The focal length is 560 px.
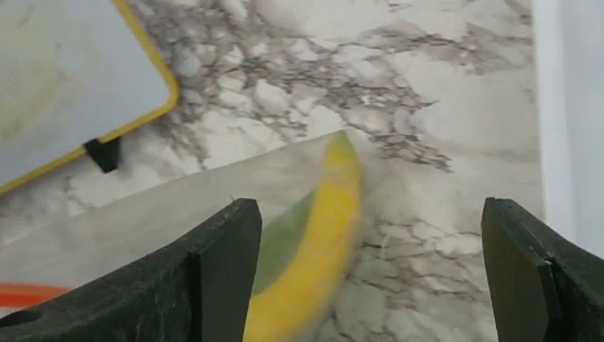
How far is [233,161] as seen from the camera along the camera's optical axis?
0.48 metres

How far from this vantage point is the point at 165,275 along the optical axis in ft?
0.32

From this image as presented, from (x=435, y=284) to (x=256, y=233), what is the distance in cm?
27.1

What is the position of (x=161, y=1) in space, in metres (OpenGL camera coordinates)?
(-0.131, 0.161, -0.551)

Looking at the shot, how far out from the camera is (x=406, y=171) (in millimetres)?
418

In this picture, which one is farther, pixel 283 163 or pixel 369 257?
pixel 283 163

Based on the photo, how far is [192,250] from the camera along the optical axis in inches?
4.34

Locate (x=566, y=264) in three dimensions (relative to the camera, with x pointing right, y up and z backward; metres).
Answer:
(0.045, -0.016, -0.091)

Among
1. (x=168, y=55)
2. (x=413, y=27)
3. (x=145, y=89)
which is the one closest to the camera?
(x=413, y=27)

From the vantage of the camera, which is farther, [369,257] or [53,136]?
[53,136]

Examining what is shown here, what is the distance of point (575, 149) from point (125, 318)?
0.37 m

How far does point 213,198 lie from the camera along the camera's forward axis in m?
0.47

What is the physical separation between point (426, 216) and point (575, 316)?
332 mm

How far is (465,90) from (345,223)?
139 mm

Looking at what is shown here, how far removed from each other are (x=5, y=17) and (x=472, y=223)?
1.254 feet

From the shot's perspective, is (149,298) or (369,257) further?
(369,257)

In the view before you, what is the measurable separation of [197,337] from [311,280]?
26.8 centimetres

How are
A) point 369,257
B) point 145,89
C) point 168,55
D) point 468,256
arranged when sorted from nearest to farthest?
point 468,256 → point 369,257 → point 145,89 → point 168,55

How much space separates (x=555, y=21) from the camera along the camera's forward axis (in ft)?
0.85

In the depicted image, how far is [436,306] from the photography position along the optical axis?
38.6 cm

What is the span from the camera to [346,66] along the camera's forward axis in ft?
1.51

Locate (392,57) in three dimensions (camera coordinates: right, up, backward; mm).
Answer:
(74, 93, -446)

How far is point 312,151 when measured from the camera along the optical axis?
45.1 cm
